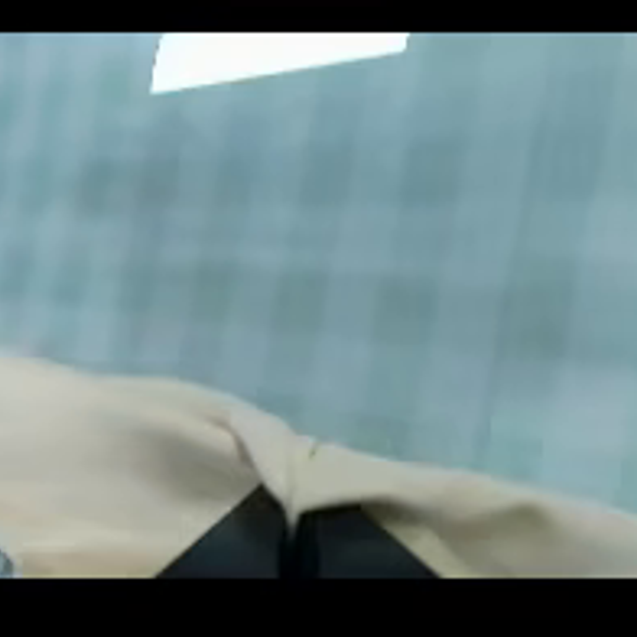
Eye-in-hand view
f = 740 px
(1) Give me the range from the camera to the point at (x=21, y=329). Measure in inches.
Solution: Approximately 23.6 inches.
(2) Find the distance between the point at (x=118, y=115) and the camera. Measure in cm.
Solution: Looks like 57.6 centimetres.
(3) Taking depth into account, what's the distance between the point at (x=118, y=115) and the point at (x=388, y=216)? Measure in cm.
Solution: Straight line: 26.1 centimetres.
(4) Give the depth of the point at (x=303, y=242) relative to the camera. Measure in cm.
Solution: It's 46.4 centimetres away.
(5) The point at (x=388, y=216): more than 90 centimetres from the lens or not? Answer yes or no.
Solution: no
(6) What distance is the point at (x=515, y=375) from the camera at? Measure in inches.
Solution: Roughly 15.2 inches.
